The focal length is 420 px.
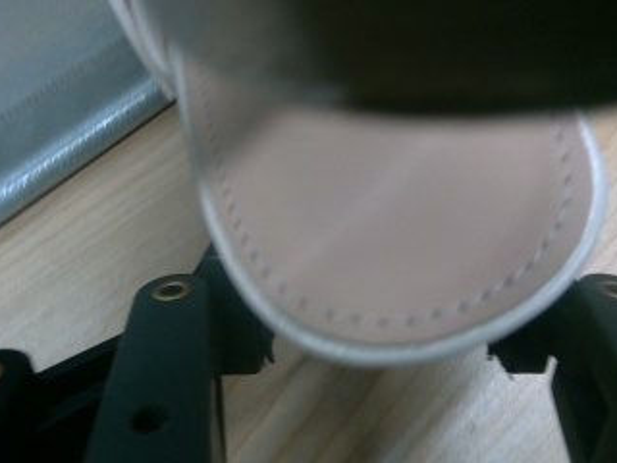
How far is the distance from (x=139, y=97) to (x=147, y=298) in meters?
0.08

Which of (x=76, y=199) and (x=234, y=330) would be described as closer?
(x=234, y=330)

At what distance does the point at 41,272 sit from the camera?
12.1 cm

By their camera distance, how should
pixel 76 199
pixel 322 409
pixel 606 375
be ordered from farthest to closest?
pixel 76 199
pixel 322 409
pixel 606 375

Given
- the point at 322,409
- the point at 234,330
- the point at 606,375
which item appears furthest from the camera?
the point at 322,409

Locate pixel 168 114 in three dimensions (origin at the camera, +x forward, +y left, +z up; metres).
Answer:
(0.132, 0.043, 0.036)

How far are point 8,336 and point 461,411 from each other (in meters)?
0.12

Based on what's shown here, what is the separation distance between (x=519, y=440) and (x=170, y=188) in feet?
0.38

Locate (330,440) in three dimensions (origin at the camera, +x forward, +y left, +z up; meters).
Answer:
(0.104, -0.006, -0.052)

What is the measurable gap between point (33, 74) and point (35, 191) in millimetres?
39

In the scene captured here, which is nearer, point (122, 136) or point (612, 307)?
point (612, 307)

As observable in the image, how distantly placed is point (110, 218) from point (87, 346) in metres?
0.04

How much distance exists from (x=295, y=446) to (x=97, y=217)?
8.4cm

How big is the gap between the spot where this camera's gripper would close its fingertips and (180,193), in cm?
5.4

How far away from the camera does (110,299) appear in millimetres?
118

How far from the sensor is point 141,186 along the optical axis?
0.13 metres

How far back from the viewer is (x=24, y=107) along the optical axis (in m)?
0.13

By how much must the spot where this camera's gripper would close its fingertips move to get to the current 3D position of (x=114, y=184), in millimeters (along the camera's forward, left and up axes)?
(20, 70, 9)

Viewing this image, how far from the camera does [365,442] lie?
0.340 ft

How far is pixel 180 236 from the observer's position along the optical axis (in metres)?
0.12

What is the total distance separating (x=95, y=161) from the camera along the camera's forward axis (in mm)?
130

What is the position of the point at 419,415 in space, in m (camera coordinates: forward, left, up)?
(0.104, -0.028, -0.047)

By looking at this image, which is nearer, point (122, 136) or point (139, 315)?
point (139, 315)

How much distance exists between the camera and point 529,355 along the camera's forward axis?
3.05 inches

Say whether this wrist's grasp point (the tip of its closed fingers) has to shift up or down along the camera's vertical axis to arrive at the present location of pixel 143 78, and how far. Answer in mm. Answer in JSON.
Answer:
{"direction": "up", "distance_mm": 42}

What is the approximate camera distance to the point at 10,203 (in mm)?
122

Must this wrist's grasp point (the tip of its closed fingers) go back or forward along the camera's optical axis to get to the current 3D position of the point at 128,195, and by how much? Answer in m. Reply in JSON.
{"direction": "forward", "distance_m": 0.019}
